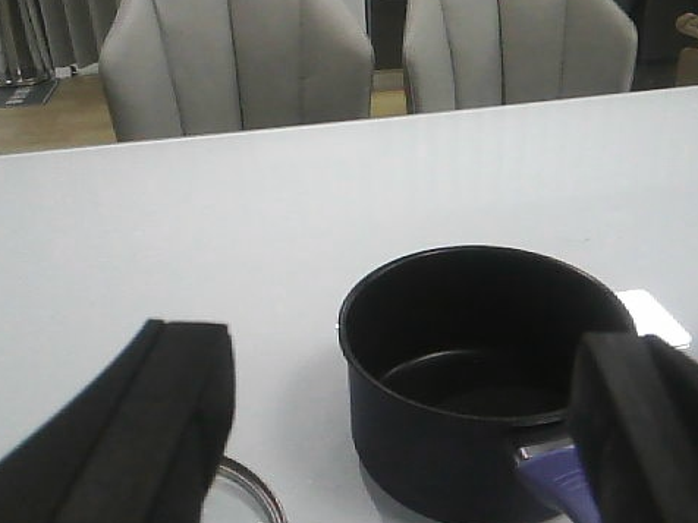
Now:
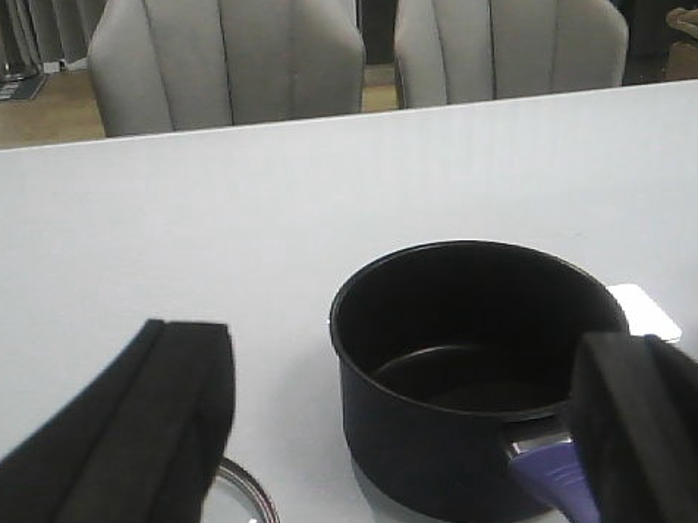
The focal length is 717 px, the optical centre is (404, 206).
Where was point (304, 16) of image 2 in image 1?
[313, 22]
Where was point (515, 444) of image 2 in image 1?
[522, 449]
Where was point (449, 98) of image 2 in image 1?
[458, 104]
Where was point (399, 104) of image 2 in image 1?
[408, 109]
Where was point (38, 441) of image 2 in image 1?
on the gripper
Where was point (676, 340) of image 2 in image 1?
[686, 346]
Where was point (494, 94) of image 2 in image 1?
[503, 99]
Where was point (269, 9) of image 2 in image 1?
[278, 15]
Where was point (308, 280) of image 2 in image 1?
[317, 284]
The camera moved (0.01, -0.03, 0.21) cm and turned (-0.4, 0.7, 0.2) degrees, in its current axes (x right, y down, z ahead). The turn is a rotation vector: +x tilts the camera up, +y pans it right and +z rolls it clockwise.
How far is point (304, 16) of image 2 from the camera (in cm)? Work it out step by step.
In image 1: (313, 22)
Lens distortion: small
With the camera's turn undone = (313, 22) rotated by (0.4, -0.7, -0.2) degrees = (303, 17)
Shift in x = 303 - 304 = -1 px, too small to triangulate
Estimated depth: about 134.4 cm
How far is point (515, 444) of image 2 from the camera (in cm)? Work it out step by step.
In image 1: (522, 449)
Lens distortion: small
With the camera's turn undone = (522, 449) rotated by (0.4, -0.7, -0.2) degrees = (514, 443)
Shift in x = 514 - 515 = -1 px, too small to triangulate
Estimated depth: about 33.5 cm
